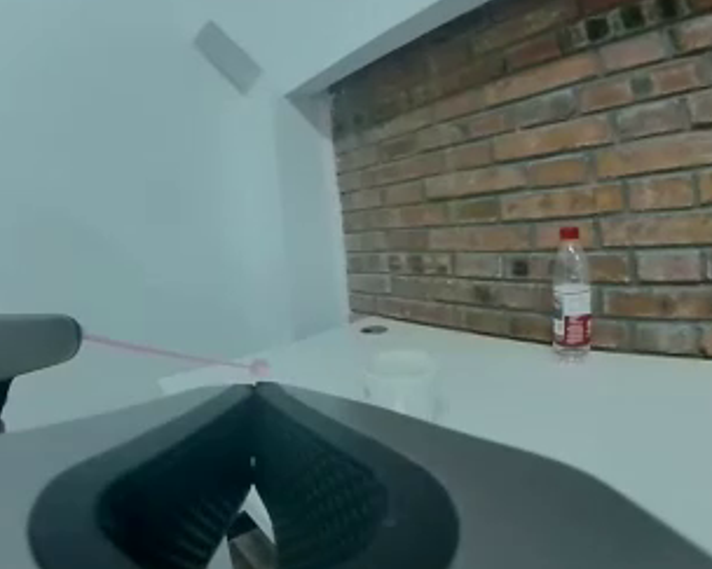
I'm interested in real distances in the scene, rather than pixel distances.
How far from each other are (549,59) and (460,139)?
242mm

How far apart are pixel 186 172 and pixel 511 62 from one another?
81.8 cm

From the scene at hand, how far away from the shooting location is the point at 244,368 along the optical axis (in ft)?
2.30

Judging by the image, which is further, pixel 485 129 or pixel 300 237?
pixel 300 237

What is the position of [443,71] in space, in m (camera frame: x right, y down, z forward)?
(0.219, -0.465, 0.724)

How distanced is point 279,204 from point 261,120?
10.19 inches

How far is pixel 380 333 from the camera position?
0.88 meters

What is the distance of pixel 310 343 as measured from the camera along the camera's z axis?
844 mm

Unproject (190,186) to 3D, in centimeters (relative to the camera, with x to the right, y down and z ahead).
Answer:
(-43.8, -26.0, 85.1)

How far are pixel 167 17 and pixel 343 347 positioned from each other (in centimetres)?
103.8

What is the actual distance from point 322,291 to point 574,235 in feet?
2.15

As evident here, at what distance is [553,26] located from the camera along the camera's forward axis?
54.5cm

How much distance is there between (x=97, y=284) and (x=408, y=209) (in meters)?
0.79

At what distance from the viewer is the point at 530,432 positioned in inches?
17.49

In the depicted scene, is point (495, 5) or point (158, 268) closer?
point (495, 5)

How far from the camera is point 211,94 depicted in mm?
869

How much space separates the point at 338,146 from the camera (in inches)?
39.35

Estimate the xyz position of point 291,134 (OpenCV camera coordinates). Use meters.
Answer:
(-0.169, -0.420, 0.925)

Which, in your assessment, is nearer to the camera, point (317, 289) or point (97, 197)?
point (97, 197)

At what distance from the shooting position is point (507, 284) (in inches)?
29.21

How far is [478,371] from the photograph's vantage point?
637 millimetres
